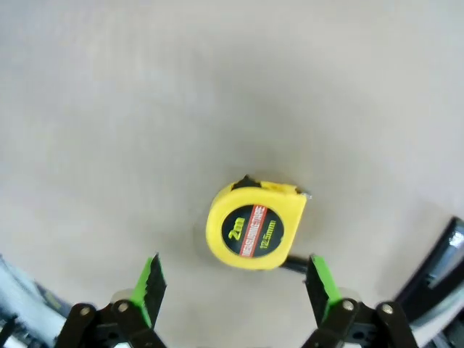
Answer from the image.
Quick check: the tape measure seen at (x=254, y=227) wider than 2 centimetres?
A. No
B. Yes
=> B
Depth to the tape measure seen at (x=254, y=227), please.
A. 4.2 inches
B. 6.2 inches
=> B
